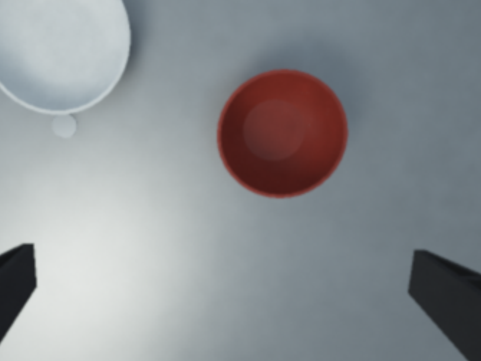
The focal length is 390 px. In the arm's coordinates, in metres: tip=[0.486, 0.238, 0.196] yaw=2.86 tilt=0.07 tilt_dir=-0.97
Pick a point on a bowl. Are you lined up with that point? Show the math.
Bowl: pixel (282, 134)
Spot straight below the gripper: (215, 143)
Error right in the picture ≈ 0.061 m
Error up in the picture ≈ 0.010 m
Picture right, in the arm's axes = (cos(yaw), sin(yaw)) = (cos(2.86), sin(2.86)) = (-0.961, 0.278)
Picture up, in the arm's axes = (-sin(yaw), cos(yaw)) = (-0.278, -0.961)
Move = error right × picture right + error up × picture up = 0.061 × (-0.961, 0.278) + 0.010 × (-0.278, -0.961) = (-0.061, 0.007) m
New position = tip + move = (0.486, 0.238) + (-0.061, 0.007) = (0.425, 0.245) m
Length of the move = √((-0.061)² + 0.007²) = 0.061 m
Lined up (within 0.02 m)? 0.061 ≥ 0.02, so no
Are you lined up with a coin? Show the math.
Coin: pixel (65, 125)
Spot straight below the gripper: (215, 143)
Error right in the picture ≈ -0.139 m
Error up in the picture ≈ 0.014 m
Picture right, in the arm's axes = (cos(yaw), sin(yaw)) = (cos(2.86), sin(2.86)) = (-0.961, 0.278)
Picture up, in the arm's axes = (-sin(yaw), cos(yaw)) = (-0.278, -0.961)
Move = error right × picture right + error up × picture up = -0.139 × (-0.961, 0.278) + 0.014 × (-0.278, -0.961) = (0.130, -0.052) m
New position = tip + move = (0.486, 0.238) + (0.130, -0.052) = (0.616, 0.186) m
Length of the move = √(0.130² + (-0.052)²) = 0.140 m
Lined up (within 0.02 m)? 0.140 ≥ 0.02, so no
